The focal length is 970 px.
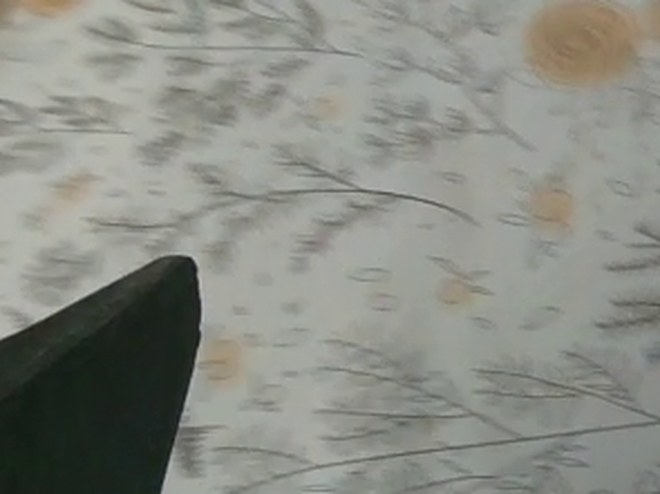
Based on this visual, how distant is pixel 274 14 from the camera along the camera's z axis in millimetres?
379

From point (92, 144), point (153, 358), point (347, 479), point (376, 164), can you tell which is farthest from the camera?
point (92, 144)

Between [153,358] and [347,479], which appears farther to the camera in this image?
[347,479]

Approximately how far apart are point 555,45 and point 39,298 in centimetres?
20.0

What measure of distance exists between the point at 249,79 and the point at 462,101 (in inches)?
3.27

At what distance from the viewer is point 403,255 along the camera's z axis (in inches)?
12.53

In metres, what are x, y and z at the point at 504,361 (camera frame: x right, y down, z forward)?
(0.053, 0.034, 0.293)

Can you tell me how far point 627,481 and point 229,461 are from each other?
4.68 inches

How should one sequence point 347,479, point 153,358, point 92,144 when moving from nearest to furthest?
point 153,358, point 347,479, point 92,144

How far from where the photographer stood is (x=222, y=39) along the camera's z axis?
381 millimetres

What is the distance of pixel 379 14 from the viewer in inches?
14.35

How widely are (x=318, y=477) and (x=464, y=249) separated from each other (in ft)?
0.272

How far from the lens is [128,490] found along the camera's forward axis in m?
0.128

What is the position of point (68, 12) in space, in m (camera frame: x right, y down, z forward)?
(-0.106, -0.097, 0.412)

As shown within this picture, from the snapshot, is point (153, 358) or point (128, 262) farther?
point (128, 262)

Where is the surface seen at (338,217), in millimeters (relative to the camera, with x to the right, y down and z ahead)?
(4, -10, 332)

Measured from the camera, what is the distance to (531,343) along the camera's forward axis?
0.293 m

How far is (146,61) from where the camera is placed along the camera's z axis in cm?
38.7

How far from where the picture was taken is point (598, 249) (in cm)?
29.9

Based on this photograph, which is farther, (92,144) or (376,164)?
(92,144)

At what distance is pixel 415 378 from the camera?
0.983 ft

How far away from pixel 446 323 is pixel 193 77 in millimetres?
145

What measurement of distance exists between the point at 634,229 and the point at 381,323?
85 millimetres
